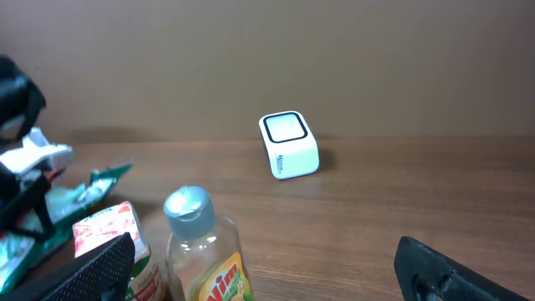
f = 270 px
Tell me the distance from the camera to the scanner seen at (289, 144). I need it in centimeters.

I'd say 48.8 centimetres.

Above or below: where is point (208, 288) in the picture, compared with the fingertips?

In the picture, point (208, 288) is below the fingertips.

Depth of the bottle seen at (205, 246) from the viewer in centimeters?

18.4 centimetres, roughly.

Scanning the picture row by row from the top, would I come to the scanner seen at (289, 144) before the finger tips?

Yes.

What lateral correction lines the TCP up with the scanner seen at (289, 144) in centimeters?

Just about 4.2 centimetres to the right.

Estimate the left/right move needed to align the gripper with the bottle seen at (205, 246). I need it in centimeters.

It comes to 4.1 centimetres to the left.

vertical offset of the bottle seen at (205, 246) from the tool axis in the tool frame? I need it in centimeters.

It's 6.5 centimetres down.

